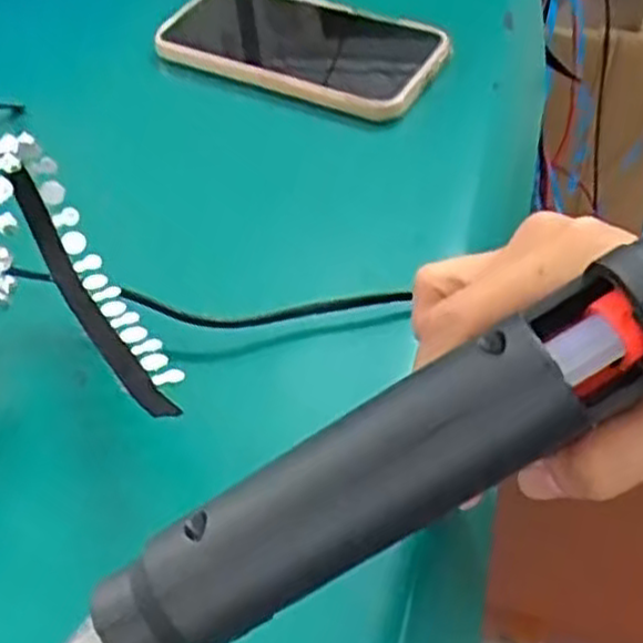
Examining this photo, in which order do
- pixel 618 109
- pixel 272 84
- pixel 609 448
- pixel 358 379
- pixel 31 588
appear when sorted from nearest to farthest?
1. pixel 609 448
2. pixel 31 588
3. pixel 358 379
4. pixel 272 84
5. pixel 618 109

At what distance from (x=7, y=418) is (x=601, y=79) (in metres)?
0.637

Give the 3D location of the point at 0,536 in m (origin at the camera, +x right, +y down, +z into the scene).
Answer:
(-0.121, 0.081, 0.313)

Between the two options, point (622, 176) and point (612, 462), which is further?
point (622, 176)

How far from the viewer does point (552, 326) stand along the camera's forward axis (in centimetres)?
20.2

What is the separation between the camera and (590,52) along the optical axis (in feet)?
2.379

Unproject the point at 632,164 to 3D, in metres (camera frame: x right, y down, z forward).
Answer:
(0.300, -0.151, 0.816)

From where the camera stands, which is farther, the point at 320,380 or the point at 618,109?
the point at 618,109

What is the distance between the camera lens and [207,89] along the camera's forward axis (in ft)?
1.560

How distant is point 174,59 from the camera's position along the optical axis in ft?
1.555

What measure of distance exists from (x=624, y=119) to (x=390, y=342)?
595 mm

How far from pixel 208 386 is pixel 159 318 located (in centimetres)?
3.4

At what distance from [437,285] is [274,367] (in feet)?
0.323

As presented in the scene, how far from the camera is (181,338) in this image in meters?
0.345

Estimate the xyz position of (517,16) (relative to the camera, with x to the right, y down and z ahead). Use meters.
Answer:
(0.103, -0.161, 0.450)

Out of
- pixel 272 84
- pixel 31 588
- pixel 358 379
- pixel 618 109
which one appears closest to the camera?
pixel 31 588

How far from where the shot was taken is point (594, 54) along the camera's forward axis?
72.6cm

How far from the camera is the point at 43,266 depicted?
348mm

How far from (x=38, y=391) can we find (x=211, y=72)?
0.698 feet

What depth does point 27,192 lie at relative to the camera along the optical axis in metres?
0.342

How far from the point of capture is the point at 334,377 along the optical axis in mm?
347

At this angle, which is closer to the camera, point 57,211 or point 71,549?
point 71,549
